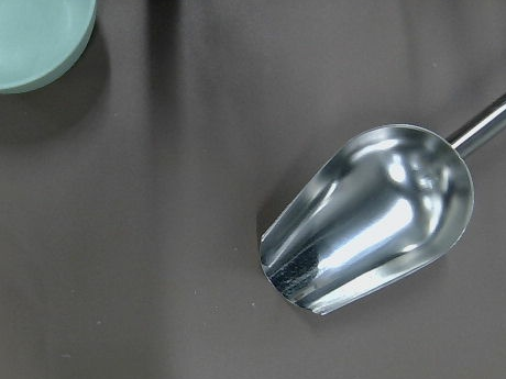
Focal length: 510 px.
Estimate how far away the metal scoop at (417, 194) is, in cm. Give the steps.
Actual size: about 9.4 cm
Edges: (383, 126), (446, 252)
Size in the image = sqrt((446 - 383)^2 + (252 - 126)^2) = 141 px
Depth = focal length * actual size / size in the image = 510 * 9.4 / 141 = 34.0 cm
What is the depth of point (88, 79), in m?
0.387
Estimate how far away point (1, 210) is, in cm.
38.3
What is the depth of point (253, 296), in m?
0.374
